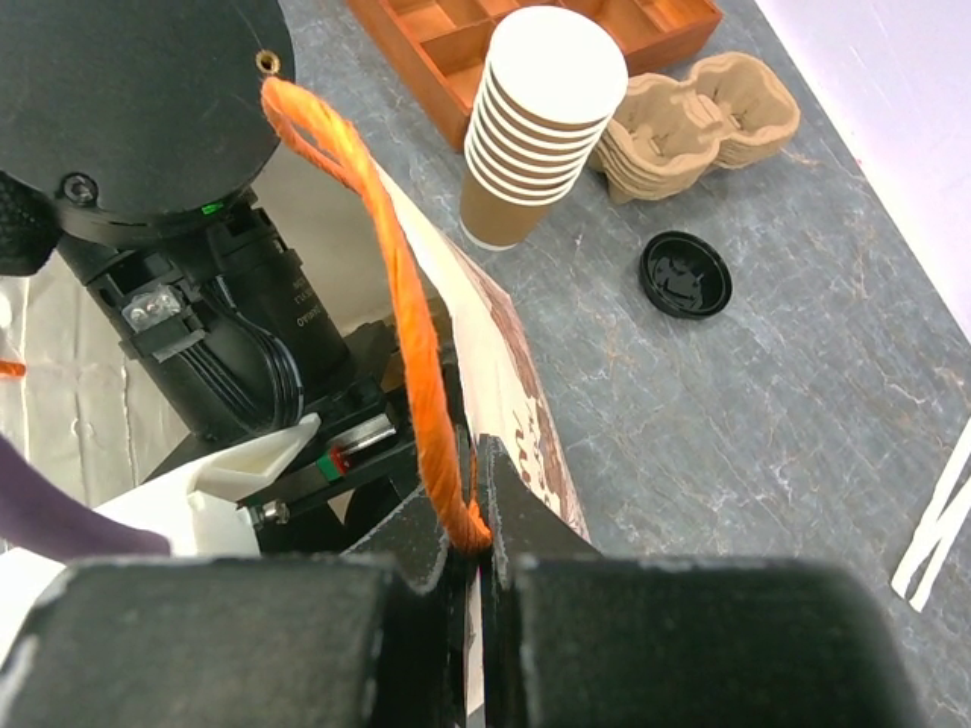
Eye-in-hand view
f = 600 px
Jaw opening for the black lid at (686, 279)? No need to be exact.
around 0.09 m

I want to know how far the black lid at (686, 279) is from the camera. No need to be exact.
around 0.56 m

